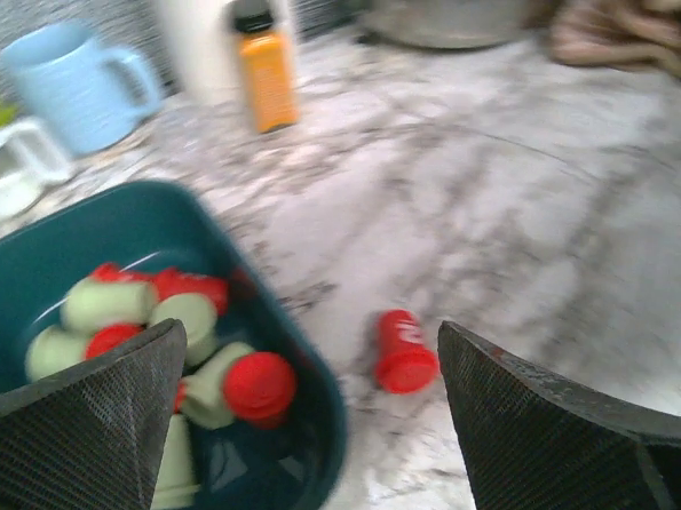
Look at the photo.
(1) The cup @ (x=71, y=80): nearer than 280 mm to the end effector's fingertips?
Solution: No.
